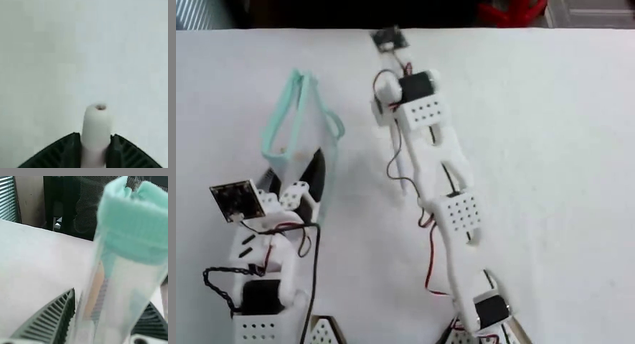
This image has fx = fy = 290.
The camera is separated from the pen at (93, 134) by 12.8 centimetres.
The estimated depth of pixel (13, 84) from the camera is 21.5 centimetres.
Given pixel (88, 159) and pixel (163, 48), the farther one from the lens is pixel (163, 48).
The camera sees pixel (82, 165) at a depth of 13.6 centimetres.
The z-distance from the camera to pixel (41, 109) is 21.4 centimetres.
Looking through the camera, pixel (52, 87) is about 21.3 centimetres away.
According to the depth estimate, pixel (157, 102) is 20.7 centimetres from the camera.
